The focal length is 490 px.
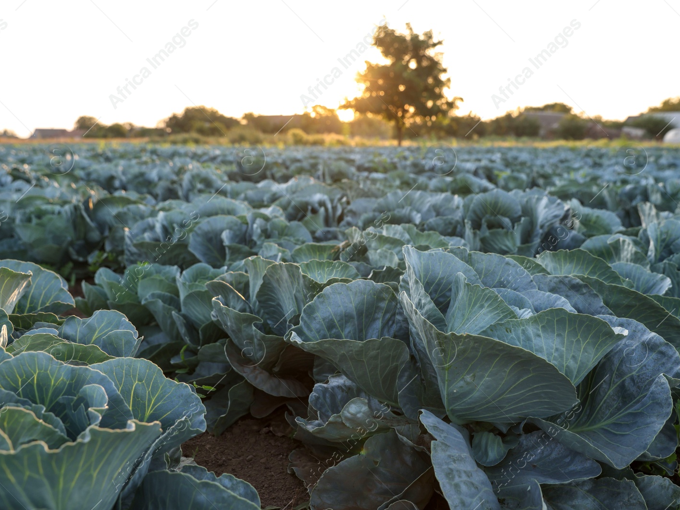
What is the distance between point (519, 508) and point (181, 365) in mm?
1701

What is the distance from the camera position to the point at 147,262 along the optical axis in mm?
2897

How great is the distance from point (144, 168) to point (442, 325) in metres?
7.64

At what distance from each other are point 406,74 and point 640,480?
4321 cm

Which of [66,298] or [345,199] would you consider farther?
[345,199]

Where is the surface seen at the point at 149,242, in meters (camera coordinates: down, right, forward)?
(-0.08, -1.29, 3.30)

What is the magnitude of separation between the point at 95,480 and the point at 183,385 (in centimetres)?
29

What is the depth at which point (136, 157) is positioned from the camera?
11740 mm

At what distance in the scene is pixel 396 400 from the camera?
167 centimetres

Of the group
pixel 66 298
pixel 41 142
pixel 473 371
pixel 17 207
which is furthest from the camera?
pixel 41 142

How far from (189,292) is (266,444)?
30.2 inches

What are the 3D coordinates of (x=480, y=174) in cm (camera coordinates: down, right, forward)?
(-141, 245, 845)

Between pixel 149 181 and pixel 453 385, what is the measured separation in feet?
21.7

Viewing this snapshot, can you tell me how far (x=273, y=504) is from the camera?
181cm

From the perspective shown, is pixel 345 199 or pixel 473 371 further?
pixel 345 199

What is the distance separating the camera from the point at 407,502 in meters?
1.49

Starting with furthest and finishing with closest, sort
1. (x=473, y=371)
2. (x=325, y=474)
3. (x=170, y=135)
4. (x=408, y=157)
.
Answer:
(x=170, y=135) > (x=408, y=157) > (x=325, y=474) > (x=473, y=371)

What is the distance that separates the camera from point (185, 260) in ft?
11.3

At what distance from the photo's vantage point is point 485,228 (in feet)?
10.4

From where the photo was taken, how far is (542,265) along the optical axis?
6.41 feet

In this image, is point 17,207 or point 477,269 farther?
point 17,207

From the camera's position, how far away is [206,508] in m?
1.01

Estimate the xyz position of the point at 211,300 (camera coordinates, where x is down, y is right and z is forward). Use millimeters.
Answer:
(206, -577, 2190)
